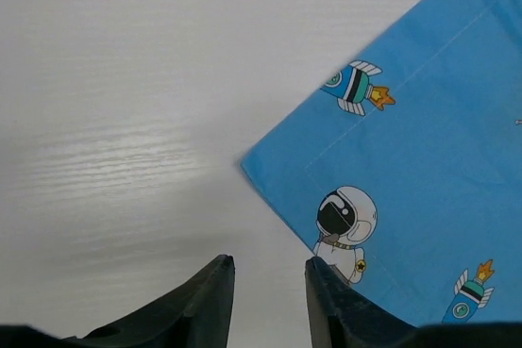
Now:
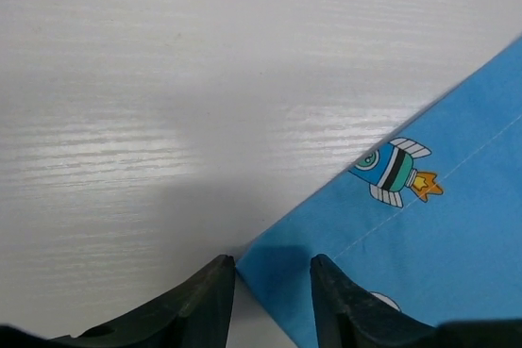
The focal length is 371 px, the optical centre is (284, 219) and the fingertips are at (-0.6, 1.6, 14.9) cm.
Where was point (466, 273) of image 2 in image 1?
[421, 167]
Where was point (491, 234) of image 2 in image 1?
[438, 135]
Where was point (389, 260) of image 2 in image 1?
[359, 159]
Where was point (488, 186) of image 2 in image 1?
[431, 96]
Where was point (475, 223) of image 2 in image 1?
[424, 126]
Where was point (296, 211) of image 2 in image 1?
[285, 122]
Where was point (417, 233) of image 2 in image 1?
[378, 135]
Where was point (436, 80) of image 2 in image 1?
[381, 17]
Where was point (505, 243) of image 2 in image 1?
[450, 142]
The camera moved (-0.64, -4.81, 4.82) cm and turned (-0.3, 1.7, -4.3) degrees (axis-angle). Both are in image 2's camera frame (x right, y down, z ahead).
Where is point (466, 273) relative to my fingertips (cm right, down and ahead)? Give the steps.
In image 1: (421, 167)
Lens distortion: small
Without the rotation = (421, 167) rotated by (0.3, -1.7, 4.3) degrees = (412, 175)
Parallax in y = 175 - 273 = -98 px
Pixels from centre = 175 - 219 = -44 px
Depth = (focal length * move down - pixels from centre * move ahead) / parallax = (371 * (-4.81) - (-44) * 4.82) / (-98) = (-1784.51 - (-212.08)) / (-98) = -1572.43 / (-98) = 16.0 cm
Right of the camera: about 8.0 cm
Down from the camera: about 2.3 cm
Offset = (right, down, depth) - fingertips = (8.0, 2.3, 16.0) - (-0.6, 1.6, 14.9) = (8.6, 0.7, 1.1) cm
Is that point where the fingertips would close? no
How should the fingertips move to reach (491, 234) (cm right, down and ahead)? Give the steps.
In image 1: (438, 135)
Lens distortion: small
Without the rotation = (438, 135) rotated by (0.3, -1.7, 4.3) degrees = (431, 145)
Parallax in y = 145 - 234 = -89 px
Pixels from centre = 145 - 219 = -74 px
Depth = (focal length * move down - pixels from centre * move ahead) / parallax = (371 * (-4.81) - (-74) * 4.82) / (-89) = (-1784.51 - (-356.68)) / (-89) = -1427.83 / (-89) = 16.0 cm
Right of the camera = (x - centre x) * depth / focal length = (491 - 284) * 16.0 / 371 = 8.9 cm
Down from the camera = (y - centre y) * depth / focal length = (234 - 219) * 16.0 / 371 = 0.6 cm
Offset = (right, down, depth) - fingertips = (8.9, 0.6, 16.0) - (-0.6, 1.6, 14.9) = (9.5, -1.0, 1.1) cm
Is that point where the fingertips would close? no
